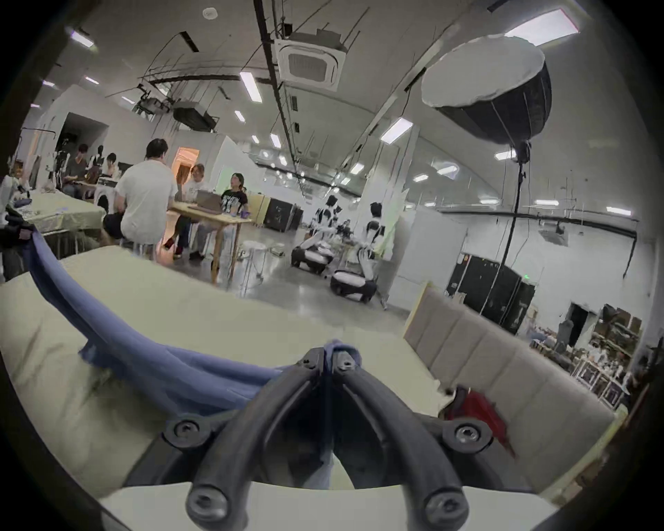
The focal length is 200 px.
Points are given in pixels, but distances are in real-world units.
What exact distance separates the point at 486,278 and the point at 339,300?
2895 millimetres

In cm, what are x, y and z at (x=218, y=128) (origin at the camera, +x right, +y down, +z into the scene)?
(-423.6, -511.3, 537.0)

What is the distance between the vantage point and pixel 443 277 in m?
2.927

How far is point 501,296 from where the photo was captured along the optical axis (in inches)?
111.85

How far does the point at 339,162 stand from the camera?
776.7cm

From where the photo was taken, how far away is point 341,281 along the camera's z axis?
285.9 centimetres

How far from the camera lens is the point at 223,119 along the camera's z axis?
5.273 metres

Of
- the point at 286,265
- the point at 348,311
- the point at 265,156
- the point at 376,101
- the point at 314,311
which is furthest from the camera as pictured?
the point at 265,156

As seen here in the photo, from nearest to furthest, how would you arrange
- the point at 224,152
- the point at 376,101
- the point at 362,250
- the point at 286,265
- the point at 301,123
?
the point at 362,250, the point at 286,265, the point at 376,101, the point at 224,152, the point at 301,123

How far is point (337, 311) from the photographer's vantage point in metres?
2.399

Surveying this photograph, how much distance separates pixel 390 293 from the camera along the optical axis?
3030mm

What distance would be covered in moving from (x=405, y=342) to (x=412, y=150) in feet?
20.256

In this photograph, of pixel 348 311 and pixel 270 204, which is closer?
pixel 348 311

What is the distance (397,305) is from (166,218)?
3.240m

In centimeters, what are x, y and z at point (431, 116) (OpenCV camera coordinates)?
(273.4, -409.9, 391.5)

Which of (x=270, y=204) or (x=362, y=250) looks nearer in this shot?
(x=362, y=250)

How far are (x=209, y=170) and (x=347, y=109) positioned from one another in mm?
4901

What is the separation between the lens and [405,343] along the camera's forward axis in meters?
1.012

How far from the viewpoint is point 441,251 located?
2856 mm

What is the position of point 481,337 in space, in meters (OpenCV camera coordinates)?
(0.563, 0.271, 0.568)

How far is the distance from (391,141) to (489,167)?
4104 millimetres

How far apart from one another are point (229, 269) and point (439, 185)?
7.777 m

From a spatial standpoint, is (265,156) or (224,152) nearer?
(224,152)
